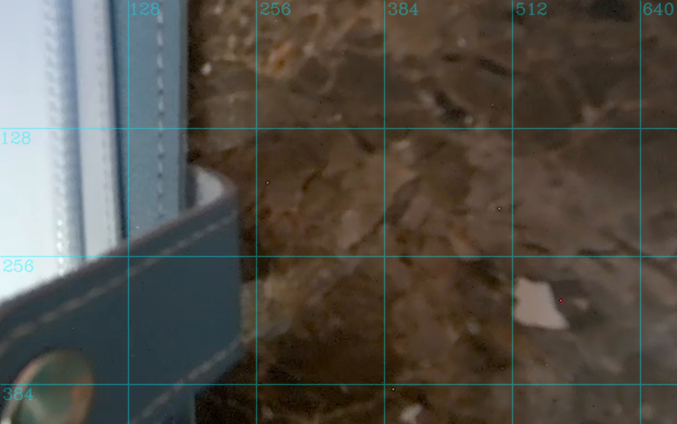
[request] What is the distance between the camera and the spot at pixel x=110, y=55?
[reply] The spot at pixel x=110, y=55 sits about 0.072 metres away.
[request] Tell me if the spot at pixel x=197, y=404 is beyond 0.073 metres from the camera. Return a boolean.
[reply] true
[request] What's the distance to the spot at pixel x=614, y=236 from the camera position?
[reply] The spot at pixel x=614, y=236 sits about 0.087 metres away.
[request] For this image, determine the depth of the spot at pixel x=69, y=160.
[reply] About 0.075 metres.
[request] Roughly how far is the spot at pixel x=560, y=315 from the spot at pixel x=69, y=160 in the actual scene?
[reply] I get 0.072 metres.
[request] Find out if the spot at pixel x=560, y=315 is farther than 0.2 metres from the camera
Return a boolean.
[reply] false
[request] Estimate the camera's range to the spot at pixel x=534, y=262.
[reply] It's roughly 0.088 metres from the lens.
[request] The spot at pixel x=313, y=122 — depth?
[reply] Depth: 0.083 metres.
